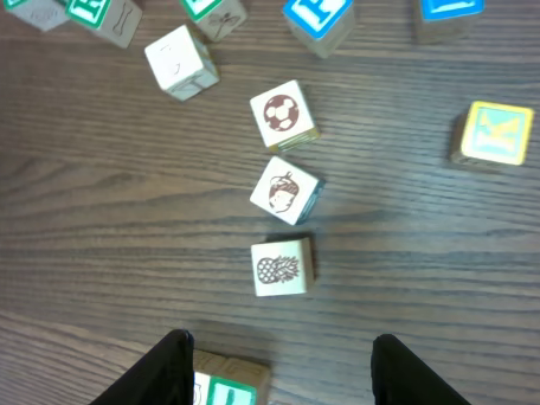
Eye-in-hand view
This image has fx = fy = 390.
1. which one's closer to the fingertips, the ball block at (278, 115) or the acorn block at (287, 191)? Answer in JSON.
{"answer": "acorn block"}
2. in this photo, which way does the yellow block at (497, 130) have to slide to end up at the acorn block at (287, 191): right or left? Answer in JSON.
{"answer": "left"}
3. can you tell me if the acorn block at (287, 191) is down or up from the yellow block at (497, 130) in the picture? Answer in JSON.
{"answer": "down"}
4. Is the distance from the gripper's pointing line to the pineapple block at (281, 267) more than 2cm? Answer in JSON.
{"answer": true}
